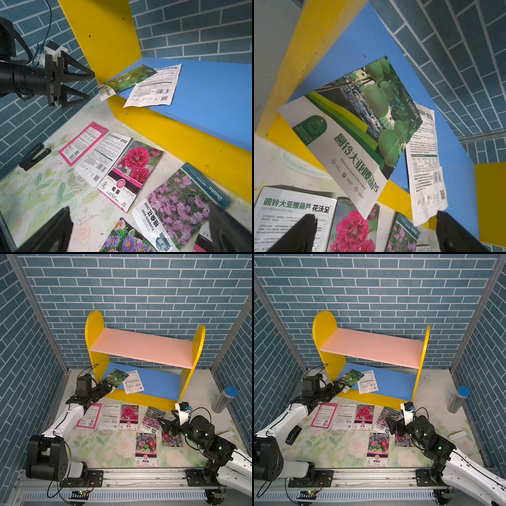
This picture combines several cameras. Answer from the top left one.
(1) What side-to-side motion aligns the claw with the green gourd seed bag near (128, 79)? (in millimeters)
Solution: Left 26 millimeters.
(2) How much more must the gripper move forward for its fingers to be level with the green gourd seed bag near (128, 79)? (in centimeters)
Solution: 38.9 centimeters.
